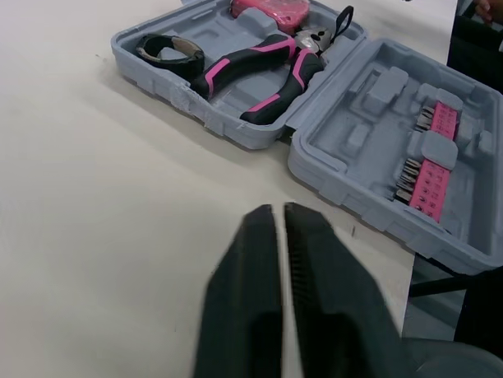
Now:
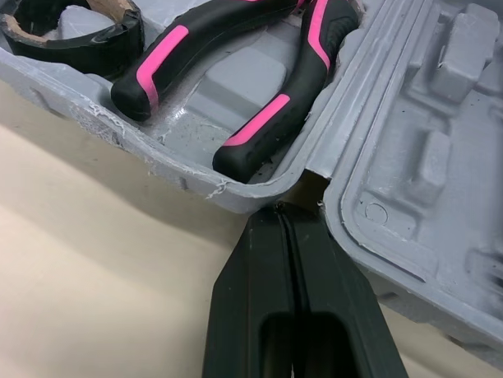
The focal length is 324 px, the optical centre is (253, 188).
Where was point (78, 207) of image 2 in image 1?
[163, 140]
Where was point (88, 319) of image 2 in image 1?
[169, 186]
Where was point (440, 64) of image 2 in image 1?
[367, 93]
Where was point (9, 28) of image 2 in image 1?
[142, 53]
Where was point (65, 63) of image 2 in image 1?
[169, 70]
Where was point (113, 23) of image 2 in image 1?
[187, 55]
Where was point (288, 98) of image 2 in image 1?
[279, 96]
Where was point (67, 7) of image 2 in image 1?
[164, 47]
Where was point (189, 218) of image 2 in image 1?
[222, 152]
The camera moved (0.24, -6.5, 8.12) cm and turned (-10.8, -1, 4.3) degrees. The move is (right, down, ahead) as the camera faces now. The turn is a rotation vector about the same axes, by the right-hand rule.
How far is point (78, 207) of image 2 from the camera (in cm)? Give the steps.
In image 1: (163, 140)
Lens distortion: small
With the camera's turn undone = (163, 140) rotated by (10.8, 1, -4.3) degrees = (159, 83)
Shift in y = 83 - 207 = -124 px
Pixels from centre = 83 - 188 = -105 px
Depth = (focal length · move down - pixels from centre · move ahead) / shift = (324 · (-6.5) - (-105) · 8.12) / (-124) = (-2106 - (-852.6)) / (-124) = -1253.4 / (-124) = 10.1 cm
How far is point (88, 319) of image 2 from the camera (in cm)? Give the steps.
In image 1: (169, 186)
Lens distortion: small
With the camera's turn undone = (169, 186) rotated by (10.8, 1, -4.3) degrees = (171, 131)
Shift in y = 131 - 319 = -188 px
Pixels from centre = 131 - 188 = -57 px
Depth = (focal length · move down - pixels from centre · move ahead) / shift = (324 · (-6.5) - (-57) · 8.12) / (-188) = (-2106 - (-462.84)) / (-188) = -1643.16 / (-188) = 8.7 cm
